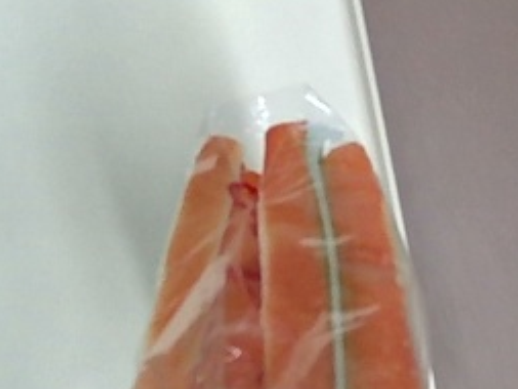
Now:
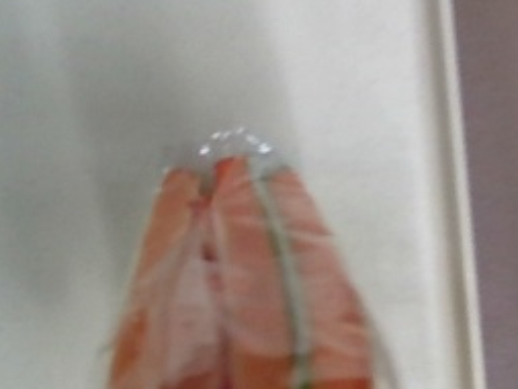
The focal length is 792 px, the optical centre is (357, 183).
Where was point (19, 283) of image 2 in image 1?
[124, 179]
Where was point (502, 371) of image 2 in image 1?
[418, 211]
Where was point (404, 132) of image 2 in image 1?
[342, 70]
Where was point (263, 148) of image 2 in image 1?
[258, 87]
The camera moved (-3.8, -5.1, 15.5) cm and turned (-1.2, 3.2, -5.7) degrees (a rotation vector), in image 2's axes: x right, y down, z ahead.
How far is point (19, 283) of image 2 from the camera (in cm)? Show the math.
In image 1: (124, 179)
Lens distortion: small
Without the rotation = (124, 179) rotated by (1.2, -3.2, 5.7) degrees = (77, 136)
Shift in y = 136 - 283 = -147 px
Pixels from centre = 136 - 183 = -47 px
Depth = (focal length * move down - pixels from centre * move ahead) / shift = (792 * (-5.1) - (-47) * 15.5) / (-147) = (-4039.2 - (-728.5)) / (-147) = -3310.7 / (-147) = 22.5 cm
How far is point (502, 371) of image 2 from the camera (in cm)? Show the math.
In image 1: (418, 211)
Lens distortion: small
Without the rotation = (418, 211) rotated by (1.2, -3.2, 5.7) degrees = (371, 198)
Shift in y = 198 - 371 = -173 px
Pixels from centre = 198 - 183 = 15 px
Depth = (focal length * move down - pixels from centre * move ahead) / shift = (792 * (-5.1) - 15 * 15.5) / (-173) = (-4039.2 - 232.5) / (-173) = -4271.7 / (-173) = 24.7 cm
